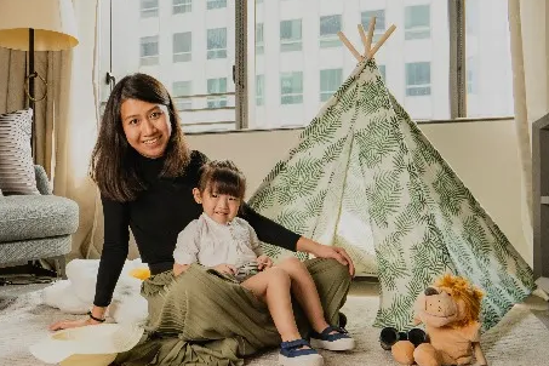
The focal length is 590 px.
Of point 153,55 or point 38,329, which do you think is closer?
point 38,329

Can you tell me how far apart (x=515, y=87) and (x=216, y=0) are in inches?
70.1

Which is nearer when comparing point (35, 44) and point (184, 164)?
point (184, 164)

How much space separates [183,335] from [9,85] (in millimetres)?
2474

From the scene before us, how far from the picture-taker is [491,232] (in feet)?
7.11

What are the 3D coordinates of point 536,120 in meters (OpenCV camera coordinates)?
(1.00, -0.24, 2.42)

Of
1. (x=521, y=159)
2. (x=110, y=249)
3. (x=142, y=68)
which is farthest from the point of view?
(x=142, y=68)

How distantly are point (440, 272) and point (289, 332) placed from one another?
1.85ft

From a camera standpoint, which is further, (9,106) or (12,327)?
(9,106)

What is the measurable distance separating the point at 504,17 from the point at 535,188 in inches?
45.3

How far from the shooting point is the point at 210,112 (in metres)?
3.61

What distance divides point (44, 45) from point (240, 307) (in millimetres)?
2245

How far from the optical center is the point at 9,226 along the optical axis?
204 cm

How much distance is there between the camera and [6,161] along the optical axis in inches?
97.0

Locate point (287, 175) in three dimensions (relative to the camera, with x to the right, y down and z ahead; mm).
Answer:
(43, -27, 2091)

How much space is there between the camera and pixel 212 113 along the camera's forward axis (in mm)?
3602

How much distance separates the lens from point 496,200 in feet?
9.43

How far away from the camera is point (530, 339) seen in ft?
5.80

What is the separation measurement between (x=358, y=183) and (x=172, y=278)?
953mm

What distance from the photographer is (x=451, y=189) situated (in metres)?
2.05

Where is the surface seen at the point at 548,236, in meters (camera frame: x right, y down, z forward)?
(0.95, 0.19, 2.19)

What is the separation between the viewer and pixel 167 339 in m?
1.49

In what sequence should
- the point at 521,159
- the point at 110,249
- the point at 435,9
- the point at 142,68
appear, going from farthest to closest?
1. the point at 142,68
2. the point at 435,9
3. the point at 521,159
4. the point at 110,249
